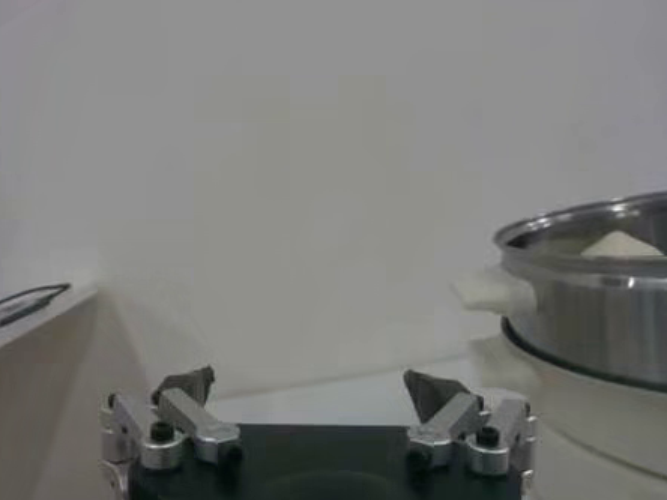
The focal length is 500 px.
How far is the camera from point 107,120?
68.2 cm

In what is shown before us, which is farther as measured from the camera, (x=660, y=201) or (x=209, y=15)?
(x=209, y=15)

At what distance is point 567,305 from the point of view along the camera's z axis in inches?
12.43

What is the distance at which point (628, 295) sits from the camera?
28.3 cm

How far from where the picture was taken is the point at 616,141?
27.76 inches

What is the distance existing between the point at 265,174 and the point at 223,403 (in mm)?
340

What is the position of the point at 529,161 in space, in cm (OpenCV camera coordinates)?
(26.9, -12.2, 70.8)

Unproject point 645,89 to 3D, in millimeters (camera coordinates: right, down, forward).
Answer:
(416, -215, 698)

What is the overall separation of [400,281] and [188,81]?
412 millimetres

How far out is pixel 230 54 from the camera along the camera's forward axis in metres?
0.678

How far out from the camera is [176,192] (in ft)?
2.286

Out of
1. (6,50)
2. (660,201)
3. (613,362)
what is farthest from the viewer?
(6,50)

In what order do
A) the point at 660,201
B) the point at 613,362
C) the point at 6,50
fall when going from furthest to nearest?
the point at 6,50, the point at 660,201, the point at 613,362

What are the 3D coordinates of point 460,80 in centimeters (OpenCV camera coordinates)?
(17.1, -23.1, 69.3)

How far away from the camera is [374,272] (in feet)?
2.356

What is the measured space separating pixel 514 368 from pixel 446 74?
46.1cm

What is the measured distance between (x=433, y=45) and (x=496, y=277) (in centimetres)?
43.2

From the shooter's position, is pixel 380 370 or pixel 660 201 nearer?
pixel 660 201

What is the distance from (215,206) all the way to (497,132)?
40.7 centimetres

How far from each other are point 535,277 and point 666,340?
8.1 centimetres

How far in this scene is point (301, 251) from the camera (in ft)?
2.335

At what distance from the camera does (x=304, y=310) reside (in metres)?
0.721

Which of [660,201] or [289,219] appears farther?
[289,219]
